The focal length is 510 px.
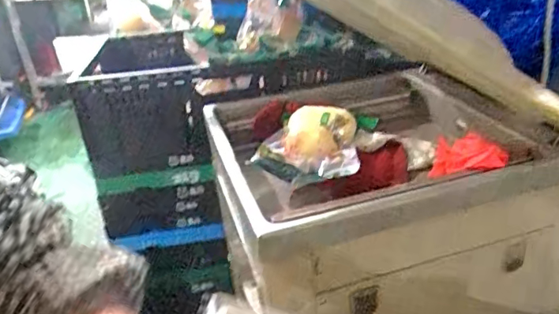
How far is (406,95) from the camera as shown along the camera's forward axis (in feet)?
3.743

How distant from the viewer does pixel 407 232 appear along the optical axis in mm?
662

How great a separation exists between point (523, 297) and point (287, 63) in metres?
0.704

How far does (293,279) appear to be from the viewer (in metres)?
0.688

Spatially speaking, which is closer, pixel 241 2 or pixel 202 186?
pixel 202 186

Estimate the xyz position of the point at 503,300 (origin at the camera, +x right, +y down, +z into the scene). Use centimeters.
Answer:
(36.7, 23.7, 81.9)

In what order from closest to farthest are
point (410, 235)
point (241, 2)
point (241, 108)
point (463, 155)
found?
point (410, 235), point (463, 155), point (241, 108), point (241, 2)

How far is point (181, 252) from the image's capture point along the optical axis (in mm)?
1295

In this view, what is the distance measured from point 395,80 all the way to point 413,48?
0.344ft

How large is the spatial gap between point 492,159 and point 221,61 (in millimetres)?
763

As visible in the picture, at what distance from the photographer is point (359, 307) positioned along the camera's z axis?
2.374 ft

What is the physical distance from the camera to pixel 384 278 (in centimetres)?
70.5

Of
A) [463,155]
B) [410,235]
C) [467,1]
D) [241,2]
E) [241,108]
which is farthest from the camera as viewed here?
[241,2]

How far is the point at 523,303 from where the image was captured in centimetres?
83.9

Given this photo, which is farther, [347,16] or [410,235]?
[347,16]

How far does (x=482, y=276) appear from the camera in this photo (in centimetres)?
77.3

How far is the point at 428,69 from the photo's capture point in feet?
3.748

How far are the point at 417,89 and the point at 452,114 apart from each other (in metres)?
0.139

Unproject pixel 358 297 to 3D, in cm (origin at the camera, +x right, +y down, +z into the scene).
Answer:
(11.1, 19.8, 71.4)

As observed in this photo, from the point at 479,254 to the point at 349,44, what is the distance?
0.641 meters

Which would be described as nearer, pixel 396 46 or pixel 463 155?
pixel 463 155

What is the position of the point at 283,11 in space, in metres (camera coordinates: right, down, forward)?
(0.013, -0.436, 1.516)

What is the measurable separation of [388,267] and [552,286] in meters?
0.350
